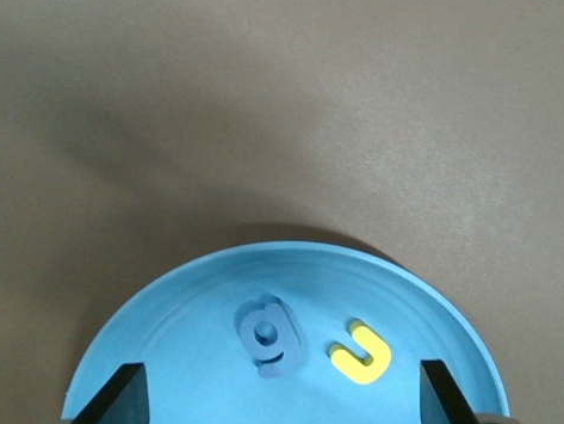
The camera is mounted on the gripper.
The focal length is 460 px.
The blue plate near 194,413 lies ahead of the gripper tips, along the gripper axis, by five centimetres.
Lining my fingers up with the blue plate near 194,413 takes a sideways move of five centimetres left.
